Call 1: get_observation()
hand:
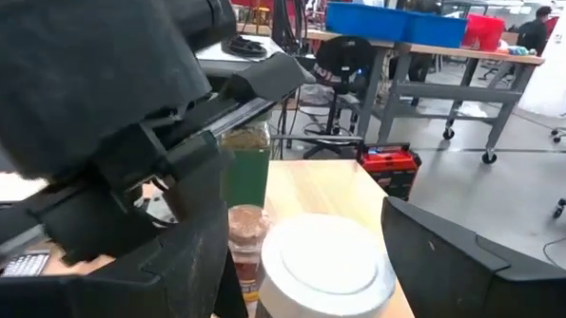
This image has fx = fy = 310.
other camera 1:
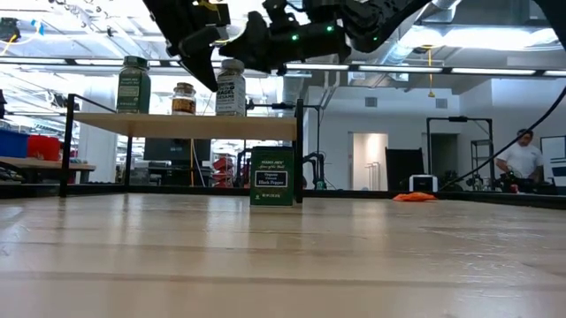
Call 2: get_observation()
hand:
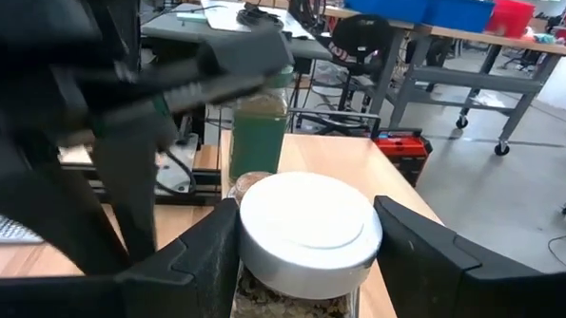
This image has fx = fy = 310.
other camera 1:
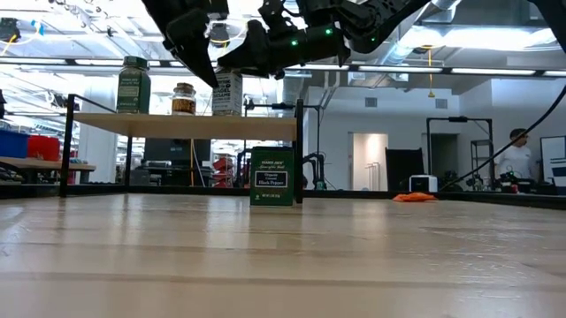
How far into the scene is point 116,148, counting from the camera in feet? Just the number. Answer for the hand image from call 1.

0.4

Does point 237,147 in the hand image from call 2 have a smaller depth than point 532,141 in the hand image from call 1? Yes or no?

Yes

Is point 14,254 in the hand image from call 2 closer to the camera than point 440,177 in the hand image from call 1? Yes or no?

Yes

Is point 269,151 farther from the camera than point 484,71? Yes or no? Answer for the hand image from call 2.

No

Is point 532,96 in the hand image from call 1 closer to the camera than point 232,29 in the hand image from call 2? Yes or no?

No

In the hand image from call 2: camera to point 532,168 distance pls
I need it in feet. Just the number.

9.2

